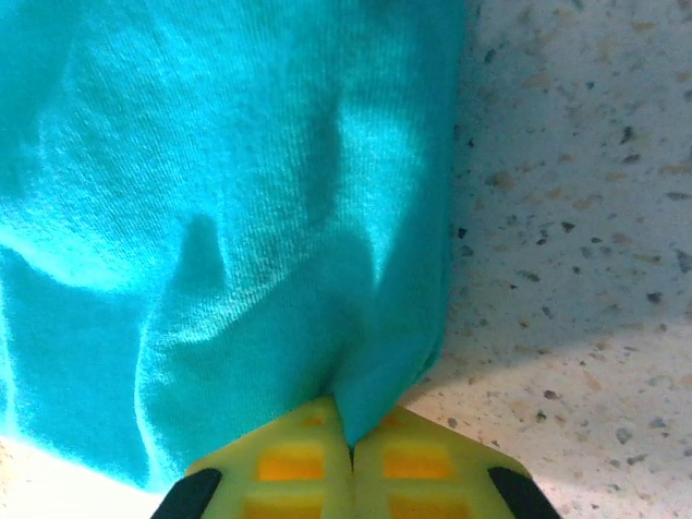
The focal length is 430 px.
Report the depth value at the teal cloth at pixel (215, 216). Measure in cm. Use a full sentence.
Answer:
The range from the camera to the teal cloth at pixel (215, 216) is 8.7 centimeters.
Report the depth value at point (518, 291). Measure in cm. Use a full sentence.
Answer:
The range from the camera to point (518, 291) is 7.6 centimeters.
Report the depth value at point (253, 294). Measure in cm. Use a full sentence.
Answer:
The range from the camera to point (253, 294) is 8.7 centimeters.
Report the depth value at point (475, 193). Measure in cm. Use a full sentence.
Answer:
The range from the camera to point (475, 193) is 7.3 centimeters.
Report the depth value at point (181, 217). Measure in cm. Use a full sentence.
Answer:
The range from the camera to point (181, 217) is 9.1 centimeters.
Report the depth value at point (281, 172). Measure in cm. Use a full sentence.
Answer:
The range from the camera to point (281, 172) is 7.8 centimeters.
